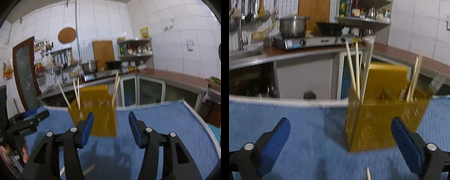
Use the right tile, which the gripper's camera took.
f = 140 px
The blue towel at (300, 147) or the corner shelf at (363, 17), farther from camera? The corner shelf.
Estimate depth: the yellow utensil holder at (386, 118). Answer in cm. 22.4cm.
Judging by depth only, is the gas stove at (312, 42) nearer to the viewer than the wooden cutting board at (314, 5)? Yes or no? Yes.
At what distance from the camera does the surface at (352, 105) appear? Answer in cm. 25.0cm.
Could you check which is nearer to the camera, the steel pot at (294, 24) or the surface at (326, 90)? The steel pot at (294, 24).
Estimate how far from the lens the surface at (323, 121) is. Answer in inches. 13.4in.
